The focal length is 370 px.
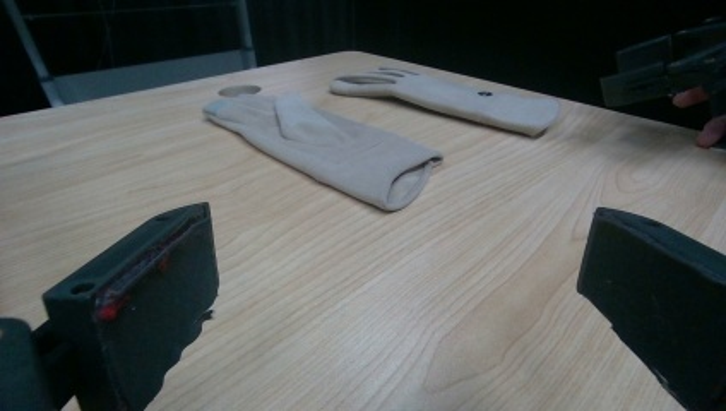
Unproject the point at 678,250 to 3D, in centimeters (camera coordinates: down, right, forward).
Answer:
(0.8, 5.8, 6.8)

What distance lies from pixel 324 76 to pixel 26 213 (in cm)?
35.6

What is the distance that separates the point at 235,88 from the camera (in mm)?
456

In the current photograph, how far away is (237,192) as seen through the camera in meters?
0.252

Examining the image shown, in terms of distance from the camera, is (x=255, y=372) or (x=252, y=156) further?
(x=252, y=156)

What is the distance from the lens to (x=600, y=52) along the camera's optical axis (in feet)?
1.556

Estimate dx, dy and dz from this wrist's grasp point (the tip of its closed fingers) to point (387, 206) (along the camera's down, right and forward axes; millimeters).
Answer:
(-7, 6, 119)

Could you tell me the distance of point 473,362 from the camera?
0.478ft

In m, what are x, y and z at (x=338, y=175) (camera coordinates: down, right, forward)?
(-0.021, -0.017, 0.260)

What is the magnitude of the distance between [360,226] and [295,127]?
0.126 metres

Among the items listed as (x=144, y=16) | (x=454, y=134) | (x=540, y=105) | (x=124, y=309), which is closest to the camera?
(x=124, y=309)

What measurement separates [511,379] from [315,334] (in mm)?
78

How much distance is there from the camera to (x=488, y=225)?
0.221m

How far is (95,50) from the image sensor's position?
138.2cm

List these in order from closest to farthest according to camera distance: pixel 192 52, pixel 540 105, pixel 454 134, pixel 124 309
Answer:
pixel 124 309
pixel 454 134
pixel 540 105
pixel 192 52

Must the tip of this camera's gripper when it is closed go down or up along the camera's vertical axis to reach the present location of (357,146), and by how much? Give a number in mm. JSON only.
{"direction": "up", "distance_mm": 54}

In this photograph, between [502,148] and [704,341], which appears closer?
[704,341]

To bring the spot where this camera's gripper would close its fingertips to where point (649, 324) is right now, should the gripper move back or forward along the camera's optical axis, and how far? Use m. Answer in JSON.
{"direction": "back", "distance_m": 0.041}

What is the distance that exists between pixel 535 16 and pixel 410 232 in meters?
0.507

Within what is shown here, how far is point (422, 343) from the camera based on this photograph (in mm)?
153

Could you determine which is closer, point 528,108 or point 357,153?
point 357,153

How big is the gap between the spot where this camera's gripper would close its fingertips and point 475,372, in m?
0.072

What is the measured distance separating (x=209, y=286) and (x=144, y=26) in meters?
1.754

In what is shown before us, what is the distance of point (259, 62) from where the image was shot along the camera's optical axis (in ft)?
5.760

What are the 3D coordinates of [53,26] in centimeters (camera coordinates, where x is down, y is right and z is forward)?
(-62.4, -107.5, 128.4)

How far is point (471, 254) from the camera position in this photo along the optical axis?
199 millimetres

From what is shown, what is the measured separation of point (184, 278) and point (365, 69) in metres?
0.495
